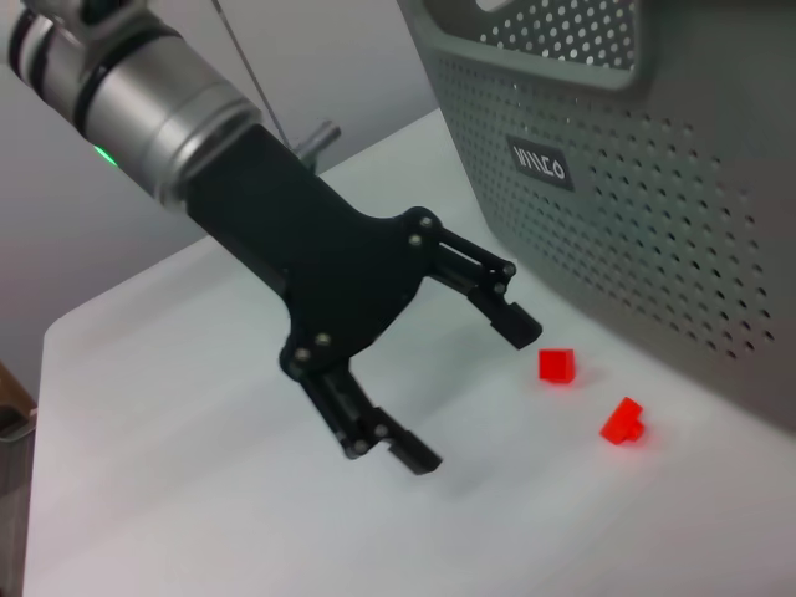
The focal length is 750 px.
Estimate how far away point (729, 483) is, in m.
0.31
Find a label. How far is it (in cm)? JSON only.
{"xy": [542, 162], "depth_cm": 35.6}
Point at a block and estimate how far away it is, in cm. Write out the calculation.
Position in the image: (556, 361)
Edge pixels: (539, 366), (573, 366)
Apparent size = 573 − 539 = 34 px
Physical size ≈ 1.8 cm
Depth = focal length × physical size ÷ apparent size = 750 × 1.8 ÷ 34 = 39.7 cm
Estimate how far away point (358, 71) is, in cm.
79.4
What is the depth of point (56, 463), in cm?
51.9
